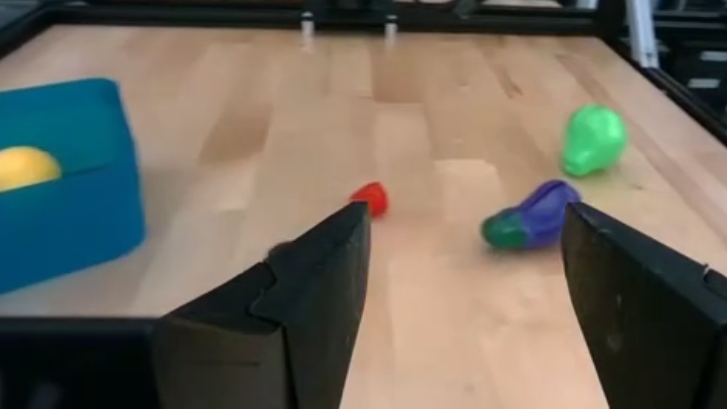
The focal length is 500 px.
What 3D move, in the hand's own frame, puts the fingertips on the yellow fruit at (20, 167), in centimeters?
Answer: Move 25.4 cm left, 6.5 cm down and 17.8 cm forward.
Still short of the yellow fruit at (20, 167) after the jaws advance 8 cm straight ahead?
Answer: Yes.
